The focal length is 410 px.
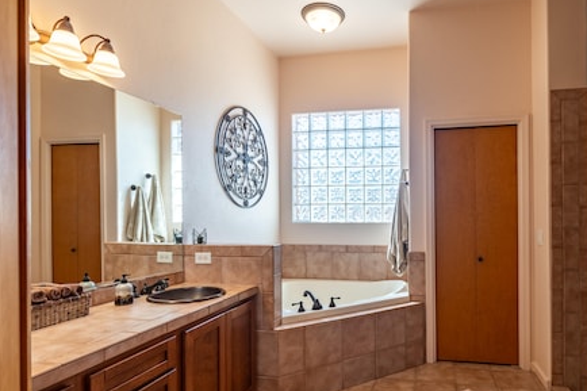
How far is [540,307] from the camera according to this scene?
3.04m

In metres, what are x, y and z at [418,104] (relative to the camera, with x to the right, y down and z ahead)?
(1.07, -0.76, 3.54)

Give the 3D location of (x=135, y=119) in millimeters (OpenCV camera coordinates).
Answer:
(-927, -438, 2560)

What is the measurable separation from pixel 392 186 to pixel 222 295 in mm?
2647

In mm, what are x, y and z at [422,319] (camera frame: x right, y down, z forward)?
(1092, 1053, 3360)

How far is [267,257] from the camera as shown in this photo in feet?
8.54

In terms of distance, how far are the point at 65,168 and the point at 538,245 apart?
10.5ft

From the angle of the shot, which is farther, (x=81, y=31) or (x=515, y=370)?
(x=515, y=370)

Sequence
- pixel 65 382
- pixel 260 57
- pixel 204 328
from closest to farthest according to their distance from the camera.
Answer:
pixel 65 382
pixel 204 328
pixel 260 57

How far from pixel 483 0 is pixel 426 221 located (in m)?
1.85

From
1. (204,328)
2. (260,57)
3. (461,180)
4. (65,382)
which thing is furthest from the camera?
(260,57)

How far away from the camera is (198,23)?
10.7 ft

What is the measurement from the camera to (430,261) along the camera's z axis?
3.42 metres

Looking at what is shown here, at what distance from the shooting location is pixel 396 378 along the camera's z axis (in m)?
3.06

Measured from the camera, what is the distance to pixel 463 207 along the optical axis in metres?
3.44

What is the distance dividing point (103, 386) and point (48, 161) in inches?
43.4

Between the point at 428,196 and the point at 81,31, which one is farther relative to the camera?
the point at 428,196

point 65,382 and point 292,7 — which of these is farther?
point 292,7

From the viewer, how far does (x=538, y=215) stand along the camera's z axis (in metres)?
3.09

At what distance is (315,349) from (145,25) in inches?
92.1

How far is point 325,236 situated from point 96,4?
298cm

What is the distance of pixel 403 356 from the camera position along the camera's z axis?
322cm

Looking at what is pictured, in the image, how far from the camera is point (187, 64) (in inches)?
123
